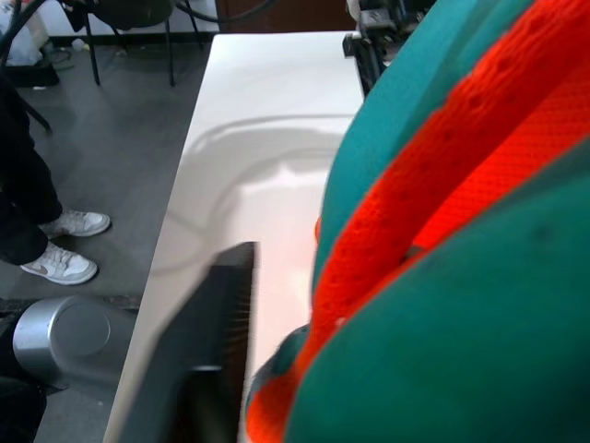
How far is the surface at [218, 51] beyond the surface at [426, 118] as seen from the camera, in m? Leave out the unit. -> 0.514
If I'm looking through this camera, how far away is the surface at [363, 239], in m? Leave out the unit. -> 0.060
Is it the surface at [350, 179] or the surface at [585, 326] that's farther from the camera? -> surface at [350, 179]
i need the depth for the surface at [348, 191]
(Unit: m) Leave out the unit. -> 0.064
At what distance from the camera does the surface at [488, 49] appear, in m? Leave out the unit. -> 0.057
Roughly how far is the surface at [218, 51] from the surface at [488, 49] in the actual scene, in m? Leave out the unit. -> 0.588
